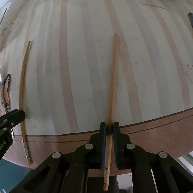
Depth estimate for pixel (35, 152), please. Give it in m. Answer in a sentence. From the viewpoint of this photo, pixel (35, 152) is 0.145 metres away.
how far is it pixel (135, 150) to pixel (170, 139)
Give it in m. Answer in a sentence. The actual distance between pixel (135, 150) and pixel (170, 139) is close to 0.086 metres.
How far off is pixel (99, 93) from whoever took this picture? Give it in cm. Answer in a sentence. The distance between the lens and pixel (99, 93) is 12.8 centimetres.
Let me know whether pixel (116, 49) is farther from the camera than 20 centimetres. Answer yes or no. no
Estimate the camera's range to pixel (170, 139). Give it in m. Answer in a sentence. From the viewpoint of this photo, pixel (170, 139) is 0.111 metres away.
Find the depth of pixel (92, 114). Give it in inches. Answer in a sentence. Looking through the camera, pixel (92, 114) is about 5.1 inches away.
